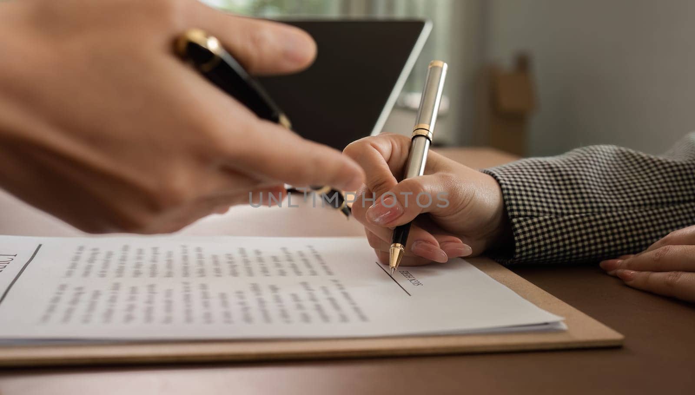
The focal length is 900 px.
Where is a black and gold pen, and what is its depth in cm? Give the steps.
Position in the image: (420, 148)
Edge pixels: (392, 275), (438, 60)
Size in the image = sqrt((438 - 392)^2 + (275 - 60)^2) = 220 px
Actual size ≈ 13.3 cm
Depth = focal length * actual size / size in the image = 900 * 13.3 / 220 = 54.4 cm
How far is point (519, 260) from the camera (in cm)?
53.6
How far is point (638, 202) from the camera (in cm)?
56.9
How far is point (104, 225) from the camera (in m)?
0.39
